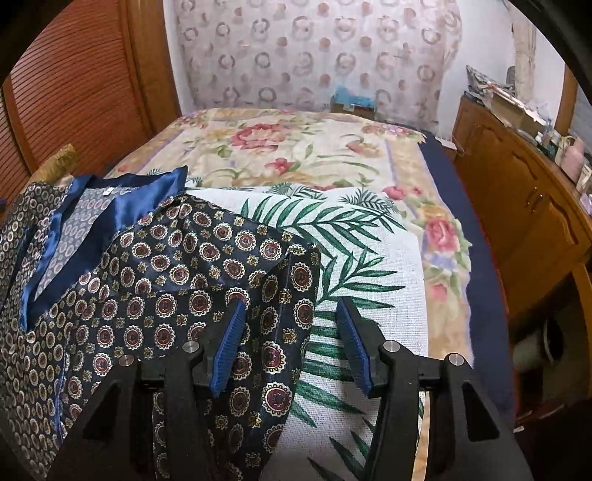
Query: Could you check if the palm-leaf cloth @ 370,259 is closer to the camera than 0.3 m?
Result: Yes
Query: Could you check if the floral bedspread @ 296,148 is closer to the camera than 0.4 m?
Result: No
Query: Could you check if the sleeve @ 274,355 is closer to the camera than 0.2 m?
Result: Yes
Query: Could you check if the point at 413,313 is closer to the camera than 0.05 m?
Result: No
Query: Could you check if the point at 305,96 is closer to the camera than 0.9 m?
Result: No
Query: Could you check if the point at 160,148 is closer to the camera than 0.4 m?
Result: No
